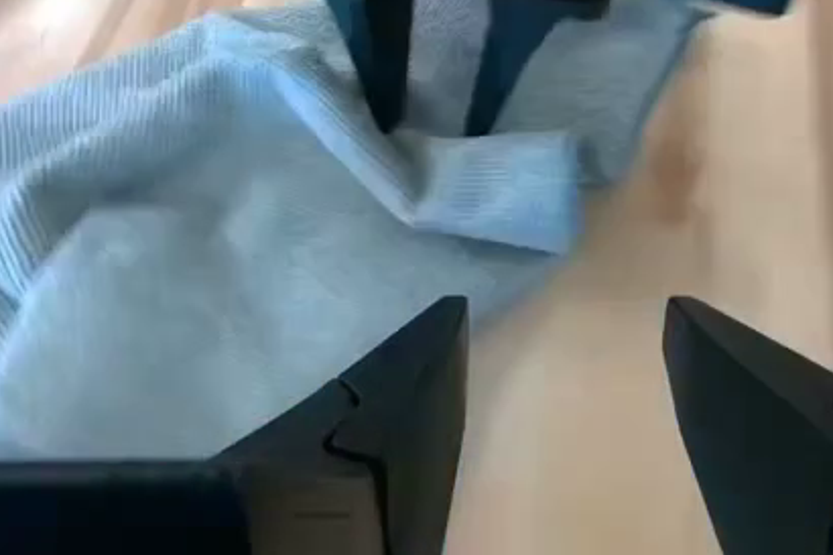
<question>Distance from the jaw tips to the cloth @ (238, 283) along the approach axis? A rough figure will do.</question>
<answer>9 centimetres</answer>
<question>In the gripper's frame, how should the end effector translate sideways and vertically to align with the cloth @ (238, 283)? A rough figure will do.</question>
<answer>left 10 centimetres and down 3 centimetres</answer>
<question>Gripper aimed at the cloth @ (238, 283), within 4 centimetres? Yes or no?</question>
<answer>no</answer>
